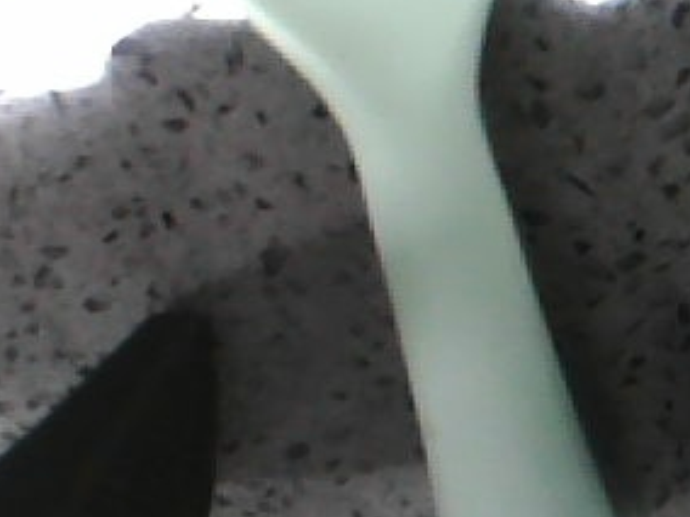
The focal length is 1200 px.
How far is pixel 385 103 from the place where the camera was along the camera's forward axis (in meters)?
0.108

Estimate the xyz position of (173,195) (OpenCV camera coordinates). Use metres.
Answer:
(-0.017, -0.006, 0.121)

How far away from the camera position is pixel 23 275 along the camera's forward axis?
12.5 cm

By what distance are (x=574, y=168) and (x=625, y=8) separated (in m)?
0.017

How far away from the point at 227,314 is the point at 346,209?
17 millimetres

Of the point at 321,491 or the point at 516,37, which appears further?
the point at 321,491

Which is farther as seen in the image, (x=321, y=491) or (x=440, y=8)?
(x=321, y=491)

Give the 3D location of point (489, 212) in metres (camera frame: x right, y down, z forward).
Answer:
(0.014, -0.004, 0.113)

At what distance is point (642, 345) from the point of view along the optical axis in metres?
0.125

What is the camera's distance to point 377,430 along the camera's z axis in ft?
0.427

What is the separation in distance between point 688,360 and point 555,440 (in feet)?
0.054

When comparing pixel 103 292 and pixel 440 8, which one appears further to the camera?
pixel 103 292

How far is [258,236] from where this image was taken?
12.2 centimetres

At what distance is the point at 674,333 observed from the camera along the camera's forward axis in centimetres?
12.4

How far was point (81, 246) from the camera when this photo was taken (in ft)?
0.404

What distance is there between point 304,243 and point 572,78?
32mm

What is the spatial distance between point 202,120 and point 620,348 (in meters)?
0.049

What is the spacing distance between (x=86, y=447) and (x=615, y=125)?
57mm

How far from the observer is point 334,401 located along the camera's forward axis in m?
0.129

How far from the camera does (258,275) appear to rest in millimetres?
124

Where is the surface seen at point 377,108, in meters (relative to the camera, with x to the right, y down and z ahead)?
(0.003, -0.014, 0.108)
